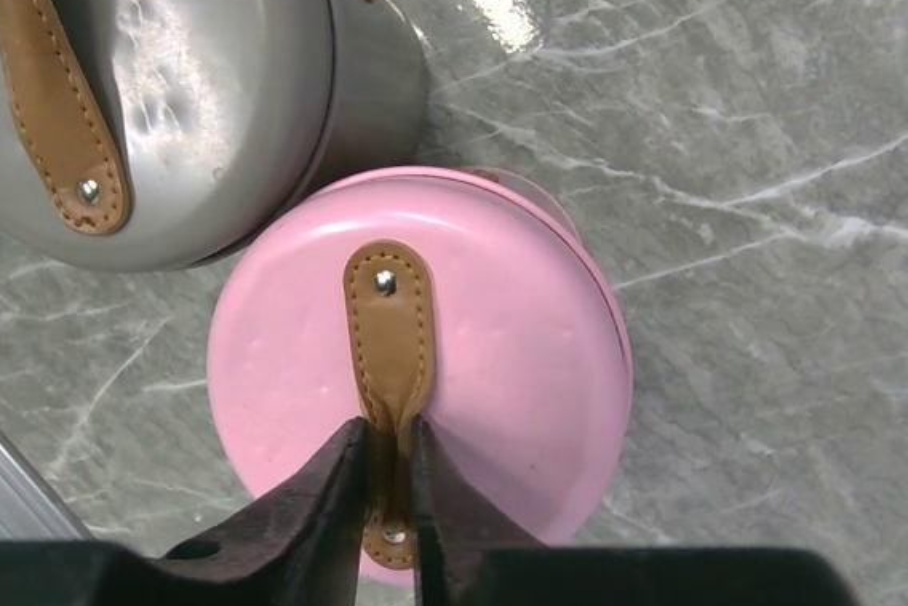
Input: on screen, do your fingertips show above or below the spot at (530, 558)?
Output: In the picture, the fingertips are above the spot at (530, 558).
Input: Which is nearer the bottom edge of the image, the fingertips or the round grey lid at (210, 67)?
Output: The fingertips are nearer the bottom of the image than the round grey lid at (210, 67).
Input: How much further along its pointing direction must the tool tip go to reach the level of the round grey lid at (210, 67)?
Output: 4.9 cm forward.
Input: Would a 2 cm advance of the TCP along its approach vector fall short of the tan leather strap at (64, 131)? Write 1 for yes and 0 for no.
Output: 1
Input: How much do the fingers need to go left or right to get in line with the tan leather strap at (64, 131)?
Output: Close to 7.0 cm left.
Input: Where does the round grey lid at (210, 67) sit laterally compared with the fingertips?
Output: Best guess: 3.7 cm left.
